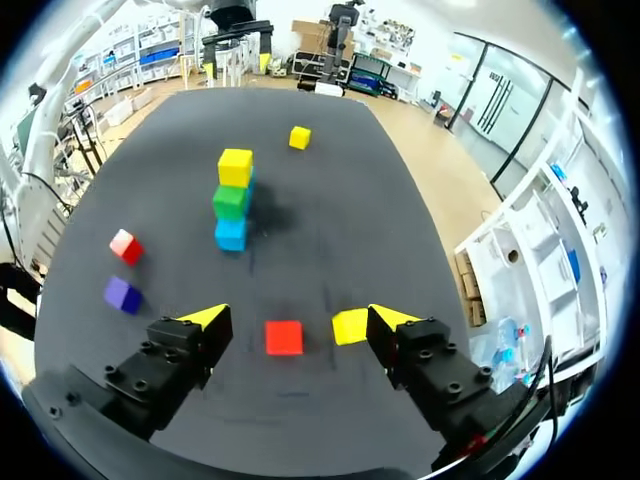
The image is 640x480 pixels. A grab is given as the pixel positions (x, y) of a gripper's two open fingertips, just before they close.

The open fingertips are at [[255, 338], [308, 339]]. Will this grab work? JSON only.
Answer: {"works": true}

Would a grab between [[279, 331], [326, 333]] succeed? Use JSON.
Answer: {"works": false, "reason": "finger_hits_object"}

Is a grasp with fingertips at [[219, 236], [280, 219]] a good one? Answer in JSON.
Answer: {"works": false, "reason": "slips"}

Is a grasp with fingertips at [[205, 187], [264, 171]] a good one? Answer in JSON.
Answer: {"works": true}

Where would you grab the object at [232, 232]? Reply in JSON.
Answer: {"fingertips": [[209, 182], [256, 193]]}

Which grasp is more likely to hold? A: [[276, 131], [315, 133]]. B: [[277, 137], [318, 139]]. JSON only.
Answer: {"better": "B", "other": "misses"}

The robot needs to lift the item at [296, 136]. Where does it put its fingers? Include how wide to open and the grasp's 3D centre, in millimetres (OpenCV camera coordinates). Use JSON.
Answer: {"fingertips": [[287, 137], [312, 145]], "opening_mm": 53, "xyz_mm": [-12, -176, 382]}

